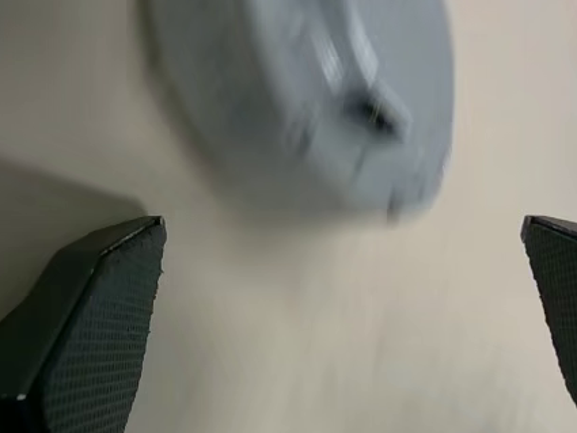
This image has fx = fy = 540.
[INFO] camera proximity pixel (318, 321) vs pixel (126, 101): Pixel (126, 101)
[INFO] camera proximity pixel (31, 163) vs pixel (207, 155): Pixel (31, 163)
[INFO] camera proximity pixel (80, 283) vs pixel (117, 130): Pixel (80, 283)
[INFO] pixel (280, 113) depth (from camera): 8.9 cm
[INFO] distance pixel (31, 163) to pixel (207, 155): 3.2 cm
